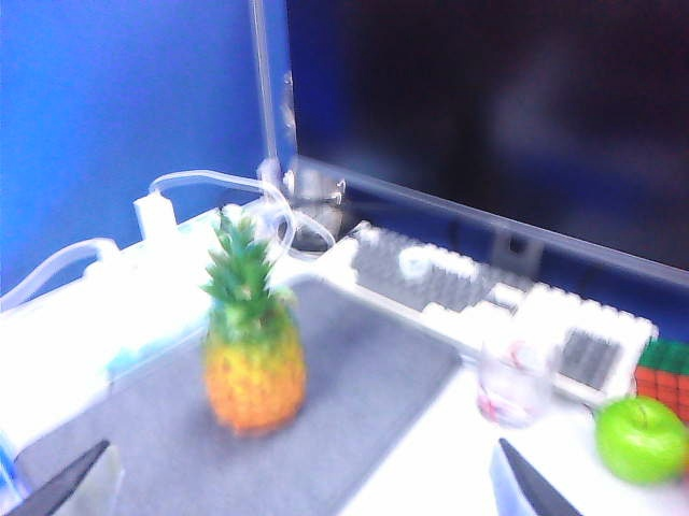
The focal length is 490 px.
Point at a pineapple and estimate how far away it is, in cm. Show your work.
Location: (254, 373)
Edges: (209, 324), (293, 321)
Size in the image = √((293 − 209)² + (324 − 321)²) = 84 px
Physical size ≈ 7.9 cm
Depth = focal length × physical size / size in the image = 490 × 7.9 / 84 = 46.1 cm
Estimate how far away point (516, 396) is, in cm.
50.0
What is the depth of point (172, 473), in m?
0.456
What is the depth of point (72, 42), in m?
0.638
